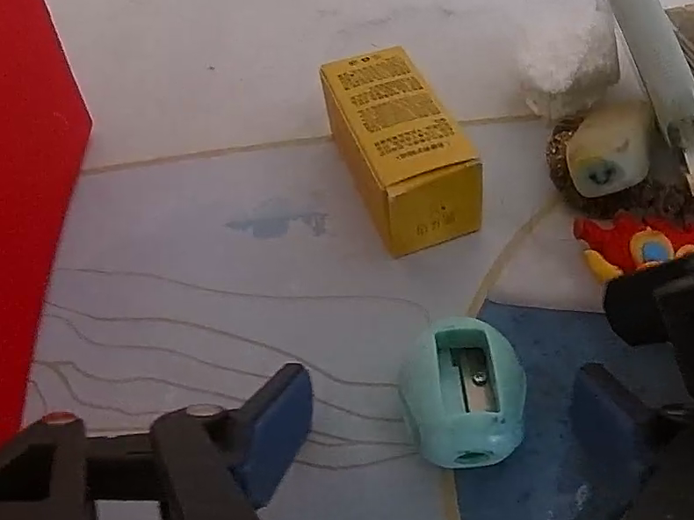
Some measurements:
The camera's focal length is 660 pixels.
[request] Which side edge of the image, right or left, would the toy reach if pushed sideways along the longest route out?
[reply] left
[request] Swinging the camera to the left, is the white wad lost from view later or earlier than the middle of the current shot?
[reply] earlier
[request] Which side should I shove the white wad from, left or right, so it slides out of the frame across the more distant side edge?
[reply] right
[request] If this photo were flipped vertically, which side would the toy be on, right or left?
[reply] right
